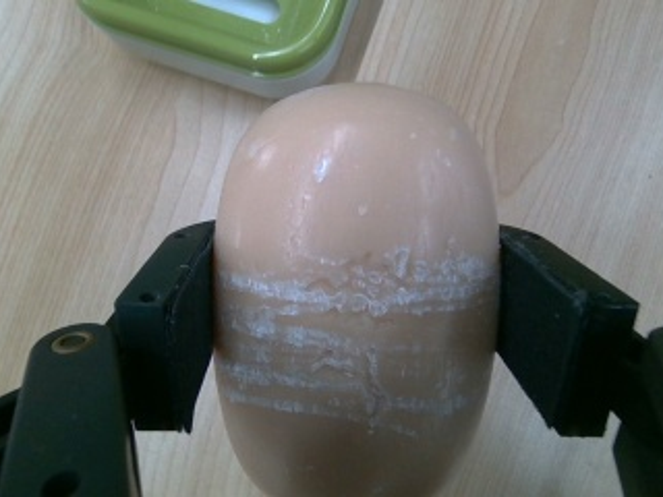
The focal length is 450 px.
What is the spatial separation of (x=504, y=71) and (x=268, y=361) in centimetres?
14.6

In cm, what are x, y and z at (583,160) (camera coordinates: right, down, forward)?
(9.2, -3.2, 17.0)

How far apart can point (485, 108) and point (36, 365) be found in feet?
0.536

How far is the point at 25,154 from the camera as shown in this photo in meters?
0.176

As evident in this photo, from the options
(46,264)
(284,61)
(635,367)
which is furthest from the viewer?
(46,264)

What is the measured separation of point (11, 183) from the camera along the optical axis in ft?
0.578

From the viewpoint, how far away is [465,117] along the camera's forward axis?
17.2 centimetres

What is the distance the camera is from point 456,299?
3.21 inches

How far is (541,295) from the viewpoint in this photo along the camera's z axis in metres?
0.078

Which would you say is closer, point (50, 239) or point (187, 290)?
point (187, 290)

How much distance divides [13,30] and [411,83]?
0.165 metres

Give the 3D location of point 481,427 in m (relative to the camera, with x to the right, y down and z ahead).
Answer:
(0.055, 0.067, 0.170)

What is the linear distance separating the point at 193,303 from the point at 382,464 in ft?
0.147

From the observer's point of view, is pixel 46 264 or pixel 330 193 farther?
pixel 46 264

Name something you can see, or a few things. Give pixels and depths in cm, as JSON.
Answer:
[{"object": "soap", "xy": [355, 280], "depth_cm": 7.7}]

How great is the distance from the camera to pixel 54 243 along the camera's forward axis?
17.4 cm

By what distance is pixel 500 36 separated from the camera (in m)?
0.172

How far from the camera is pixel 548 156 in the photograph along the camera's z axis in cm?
17.0
